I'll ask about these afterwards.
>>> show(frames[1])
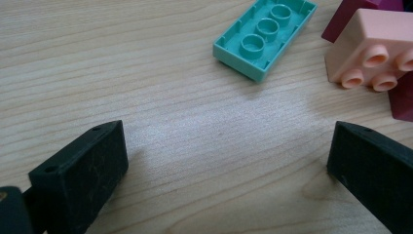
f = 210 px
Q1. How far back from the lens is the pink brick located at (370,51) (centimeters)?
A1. 9.2

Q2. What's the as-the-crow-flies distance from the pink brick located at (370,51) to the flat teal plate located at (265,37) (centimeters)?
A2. 5.0

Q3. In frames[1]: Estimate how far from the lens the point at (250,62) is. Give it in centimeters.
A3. 10.6

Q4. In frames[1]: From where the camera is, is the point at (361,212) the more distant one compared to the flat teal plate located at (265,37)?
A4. no

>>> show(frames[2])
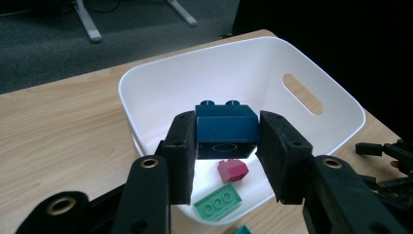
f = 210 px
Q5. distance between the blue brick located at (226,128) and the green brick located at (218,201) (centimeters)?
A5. 22.3

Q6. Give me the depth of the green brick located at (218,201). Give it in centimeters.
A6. 29.1

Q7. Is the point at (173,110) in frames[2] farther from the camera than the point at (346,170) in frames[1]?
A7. yes

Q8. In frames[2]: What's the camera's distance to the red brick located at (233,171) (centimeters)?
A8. 29.9

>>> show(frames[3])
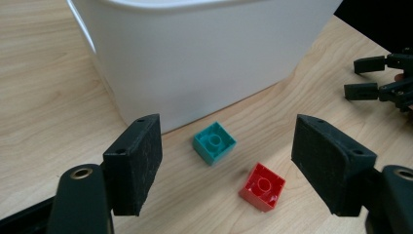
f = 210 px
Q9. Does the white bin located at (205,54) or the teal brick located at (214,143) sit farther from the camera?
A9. teal brick

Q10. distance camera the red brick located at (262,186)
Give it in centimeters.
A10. 20.5

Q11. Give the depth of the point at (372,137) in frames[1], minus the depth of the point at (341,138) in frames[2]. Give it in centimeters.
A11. -19.1

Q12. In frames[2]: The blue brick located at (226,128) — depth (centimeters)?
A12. 10.0

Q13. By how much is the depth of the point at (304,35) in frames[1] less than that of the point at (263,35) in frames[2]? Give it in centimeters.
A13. 47.8

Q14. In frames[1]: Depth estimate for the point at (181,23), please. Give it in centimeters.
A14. 13.8

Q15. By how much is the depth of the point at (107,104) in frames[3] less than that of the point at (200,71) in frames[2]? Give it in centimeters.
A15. 5.3

